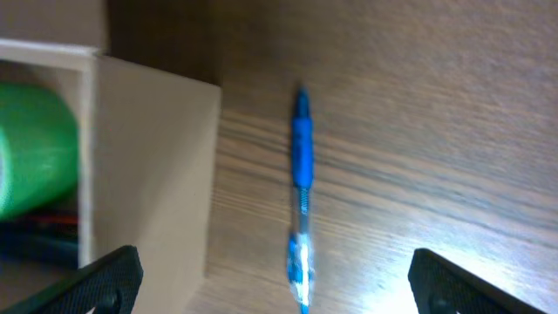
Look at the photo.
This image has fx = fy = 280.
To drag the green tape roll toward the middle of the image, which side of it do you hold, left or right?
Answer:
Right
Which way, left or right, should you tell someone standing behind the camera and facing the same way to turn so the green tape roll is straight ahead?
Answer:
Left
